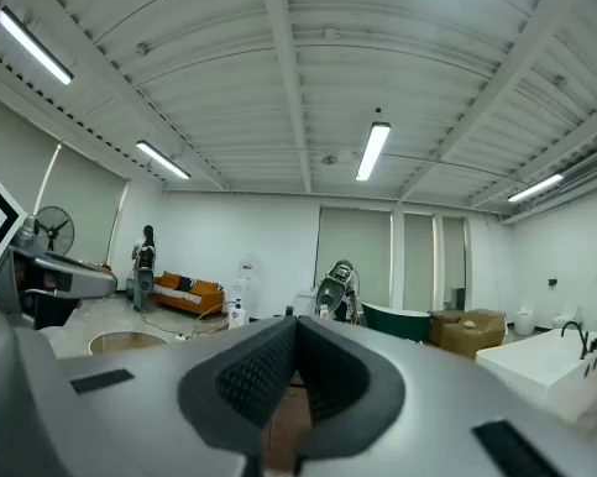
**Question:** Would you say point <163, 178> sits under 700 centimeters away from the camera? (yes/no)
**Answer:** Yes

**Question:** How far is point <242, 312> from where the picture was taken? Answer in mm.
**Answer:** Approx. 1037 millimeters

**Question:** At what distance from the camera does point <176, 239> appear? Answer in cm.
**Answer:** Approx. 396.3 centimeters

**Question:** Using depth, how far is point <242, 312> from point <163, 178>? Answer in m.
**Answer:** Approx. 4.551 meters

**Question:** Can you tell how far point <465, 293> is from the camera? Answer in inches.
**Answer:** Approx. 125.9 inches

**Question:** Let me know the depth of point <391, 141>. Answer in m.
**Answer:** Approx. 2.097 meters

